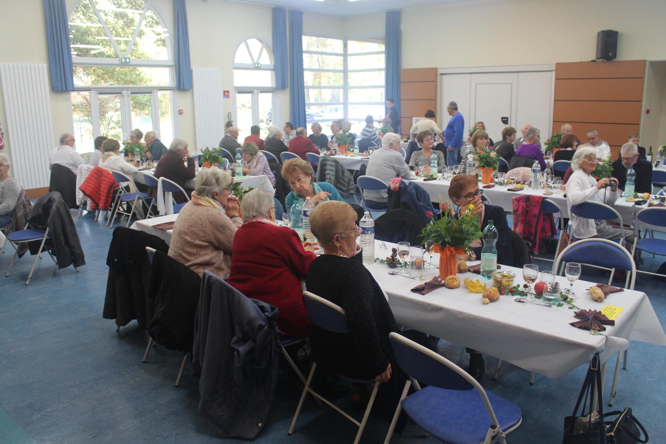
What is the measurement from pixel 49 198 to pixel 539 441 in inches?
187

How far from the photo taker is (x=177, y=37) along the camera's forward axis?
11.4 meters

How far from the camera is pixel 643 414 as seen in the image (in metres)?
3.01

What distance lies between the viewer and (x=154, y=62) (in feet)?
37.1

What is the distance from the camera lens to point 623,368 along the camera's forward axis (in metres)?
3.52

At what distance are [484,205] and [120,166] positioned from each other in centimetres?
552

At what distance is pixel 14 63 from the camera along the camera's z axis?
30.8ft

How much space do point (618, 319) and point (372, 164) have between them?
4.44 meters

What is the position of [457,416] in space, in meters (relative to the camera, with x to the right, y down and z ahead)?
(0.52, 0.81, 2.26)

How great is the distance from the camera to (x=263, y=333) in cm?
274

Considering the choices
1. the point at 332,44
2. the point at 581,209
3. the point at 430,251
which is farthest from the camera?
the point at 332,44

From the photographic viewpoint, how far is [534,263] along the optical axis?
5648 millimetres

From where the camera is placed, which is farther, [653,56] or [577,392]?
[653,56]

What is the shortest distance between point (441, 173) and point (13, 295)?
5239 millimetres

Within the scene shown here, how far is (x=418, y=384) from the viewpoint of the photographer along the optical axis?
8.39 ft

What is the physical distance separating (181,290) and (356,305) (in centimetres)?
121

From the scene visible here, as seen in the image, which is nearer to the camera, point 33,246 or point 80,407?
point 80,407

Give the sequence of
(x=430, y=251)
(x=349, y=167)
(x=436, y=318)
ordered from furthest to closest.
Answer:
(x=349, y=167), (x=430, y=251), (x=436, y=318)

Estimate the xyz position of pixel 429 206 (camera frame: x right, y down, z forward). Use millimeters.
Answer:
(887, -145, 5000)

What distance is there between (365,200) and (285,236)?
385cm

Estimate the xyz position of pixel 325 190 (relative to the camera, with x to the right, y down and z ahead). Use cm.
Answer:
(-6, -27, 470)

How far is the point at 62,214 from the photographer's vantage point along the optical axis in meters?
5.20

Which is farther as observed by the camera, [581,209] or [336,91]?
[336,91]
